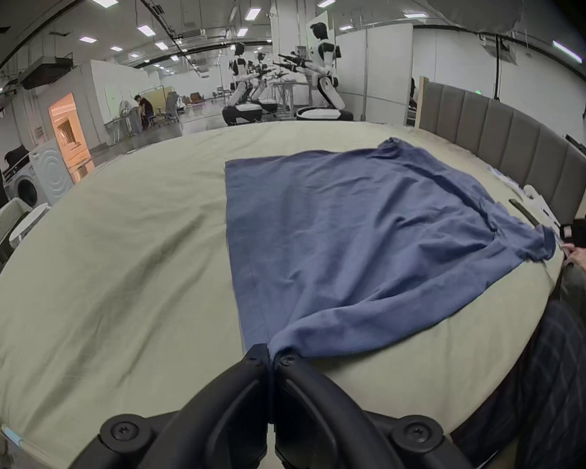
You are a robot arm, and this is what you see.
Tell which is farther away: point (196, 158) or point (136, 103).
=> point (136, 103)
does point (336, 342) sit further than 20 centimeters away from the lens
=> no
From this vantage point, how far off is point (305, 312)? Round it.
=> 16 centimeters
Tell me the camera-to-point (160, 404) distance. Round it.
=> 10 centimeters
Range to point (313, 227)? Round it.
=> 26 centimeters
